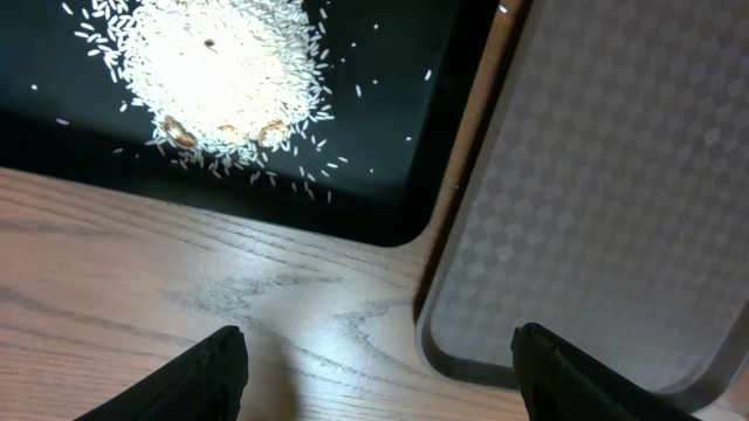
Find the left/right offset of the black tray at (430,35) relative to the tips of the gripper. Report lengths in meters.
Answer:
0.032 to the right
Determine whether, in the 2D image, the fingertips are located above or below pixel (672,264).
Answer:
below
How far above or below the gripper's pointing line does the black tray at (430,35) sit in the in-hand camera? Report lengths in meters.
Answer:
0.067 up
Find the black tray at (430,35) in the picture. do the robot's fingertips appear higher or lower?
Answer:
lower
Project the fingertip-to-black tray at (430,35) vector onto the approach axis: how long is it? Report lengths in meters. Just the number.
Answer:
0.184
